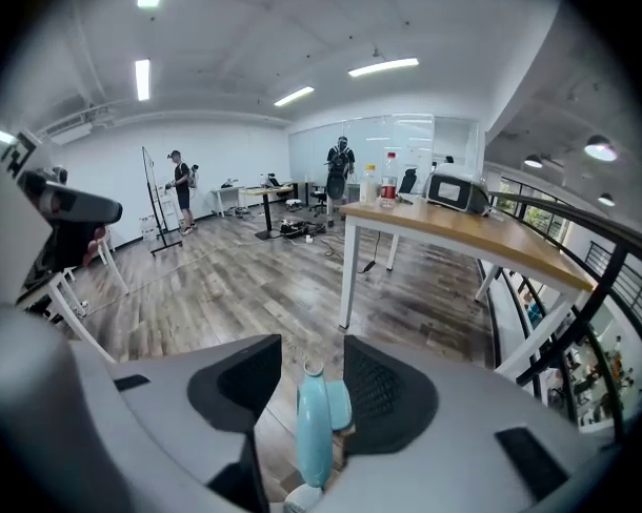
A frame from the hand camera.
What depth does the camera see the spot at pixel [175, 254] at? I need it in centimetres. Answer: 196.8 centimetres
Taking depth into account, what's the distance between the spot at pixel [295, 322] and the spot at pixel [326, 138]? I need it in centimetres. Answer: 480.8 centimetres
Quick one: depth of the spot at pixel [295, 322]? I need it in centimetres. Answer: 104.6 centimetres
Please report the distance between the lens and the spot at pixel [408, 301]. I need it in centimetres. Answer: 120.0 centimetres
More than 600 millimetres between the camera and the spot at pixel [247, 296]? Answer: yes
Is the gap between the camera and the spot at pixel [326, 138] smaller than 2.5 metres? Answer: no
